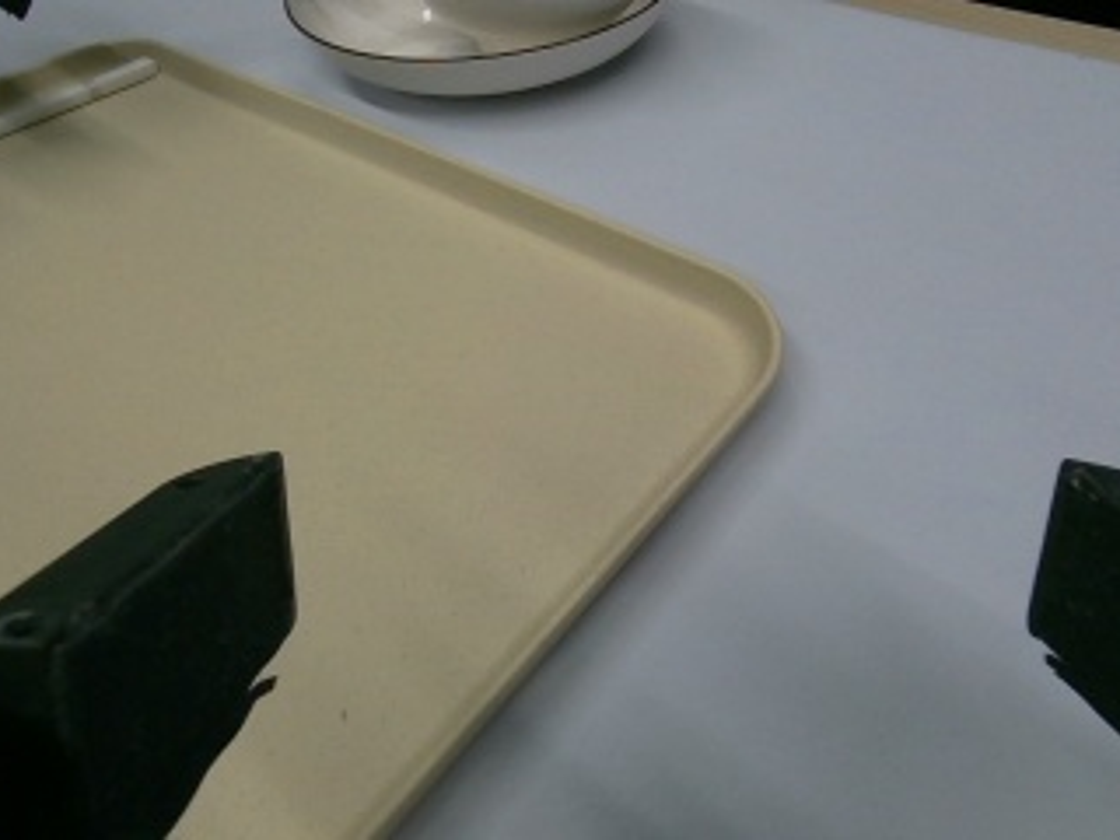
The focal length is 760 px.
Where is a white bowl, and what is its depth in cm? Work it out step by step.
Pixel: (474, 61)
Edge pixels: (330, 47), (628, 47)
Apparent size = 628 - 330 = 298 px
Physical size: about 12.4 cm
Depth = focal length * physical size / apparent size = 760 * 12.4 / 298 = 31.6 cm
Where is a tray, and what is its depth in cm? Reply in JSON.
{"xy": [180, 278], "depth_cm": 25.9}
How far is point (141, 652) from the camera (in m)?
0.065
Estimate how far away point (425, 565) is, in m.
0.181
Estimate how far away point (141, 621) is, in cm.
6.5
